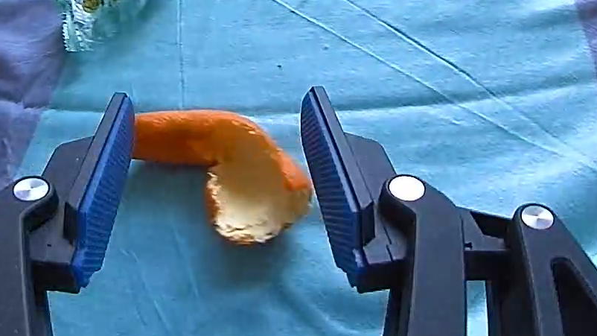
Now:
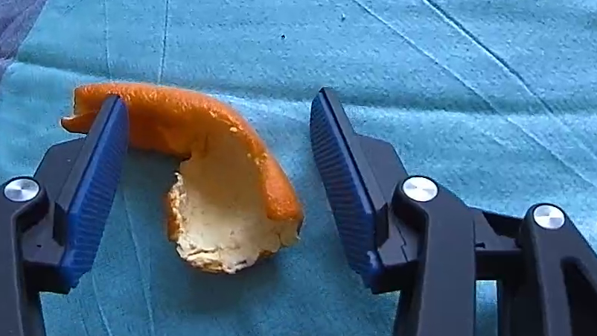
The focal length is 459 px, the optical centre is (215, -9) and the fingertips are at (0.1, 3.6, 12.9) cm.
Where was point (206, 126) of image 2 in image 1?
[230, 134]
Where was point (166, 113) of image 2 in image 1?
[195, 128]
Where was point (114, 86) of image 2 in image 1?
[149, 116]
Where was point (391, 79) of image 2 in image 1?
[368, 88]
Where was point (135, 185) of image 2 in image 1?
[173, 192]
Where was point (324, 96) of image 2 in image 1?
[314, 95]
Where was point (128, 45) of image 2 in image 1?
[152, 86]
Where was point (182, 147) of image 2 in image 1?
[211, 156]
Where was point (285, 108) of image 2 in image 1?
[288, 119]
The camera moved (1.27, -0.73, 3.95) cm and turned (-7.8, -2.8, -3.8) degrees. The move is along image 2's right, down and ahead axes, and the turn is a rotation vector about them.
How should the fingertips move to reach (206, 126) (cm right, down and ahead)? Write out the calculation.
In image 1: (230, 134)
Lens distortion: small
With the camera's turn undone = (230, 134) rotated by (7.8, 2.8, 3.8) degrees = (244, 70)
Disparity in y = 70 - 126 = -56 px
Pixels from centre = 70 - (-9) = 79 px
Depth = (focal length · move down - pixels from centre · move ahead) / disparity = (459 · (-0.73) - 79 · 3.95) / (-56) = (-335.07 - 312.05) / (-56) = -647.12 / (-56) = 11.6 cm
Right of the camera = (x - centre x) · depth / focal length = (206 - 215) · 11.6 / 459 = -0.2 cm
Down from the camera = (y - centre y) · depth / focal length = (126 - (-9)) · 11.6 / 459 = 3.4 cm
From the fingertips = (right, down, depth) - fingertips = (-0.2, 3.4, 11.6) - (0.1, 3.6, 12.9) = (-0.3, -0.2, -1.3) cm
Between the fingers? yes
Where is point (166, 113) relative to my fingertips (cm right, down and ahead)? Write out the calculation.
In image 1: (195, 128)
Lens distortion: small
With the camera's turn undone = (195, 128) rotated by (7.8, 2.8, 3.8) degrees = (211, 61)
Disparity in y = 61 - 113 = -52 px
Pixels from centre = 61 - (-9) = 70 px
Depth = (focal length · move down - pixels from centre · move ahead) / disparity = (459 · (-0.73) - 70 · 3.95) / (-52) = (-335.07 - 276.5) / (-52) = -611.57 / (-52) = 11.8 cm
Right of the camera = (x - centre x) · depth / focal length = (166 - 215) · 11.8 / 459 = -1.3 cm
Down from the camera = (y - centre y) · depth / focal length = (113 - (-9)) · 11.8 / 459 = 3.1 cm
From the fingertips = (right, down, depth) - fingertips = (-1.3, 3.1, 11.8) - (0.1, 3.6, 12.9) = (-1.4, -0.5, -1.1) cm
Between the fingers? yes
